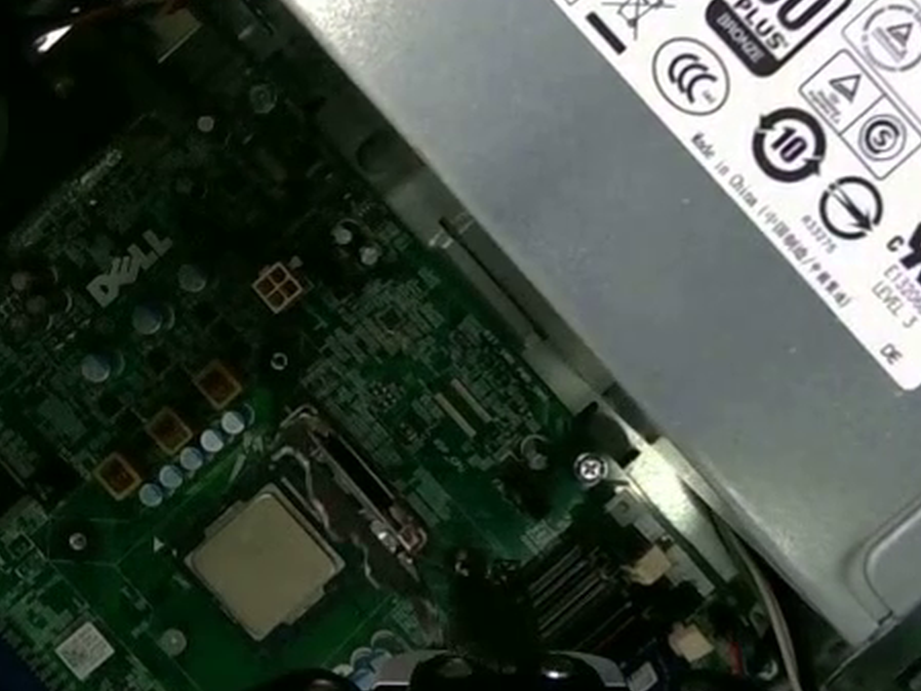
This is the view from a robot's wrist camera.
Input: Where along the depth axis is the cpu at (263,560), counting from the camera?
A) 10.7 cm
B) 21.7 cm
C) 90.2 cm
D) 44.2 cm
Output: B
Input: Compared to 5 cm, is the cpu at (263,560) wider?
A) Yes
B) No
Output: B
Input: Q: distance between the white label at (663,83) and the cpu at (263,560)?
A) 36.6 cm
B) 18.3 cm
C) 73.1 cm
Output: B
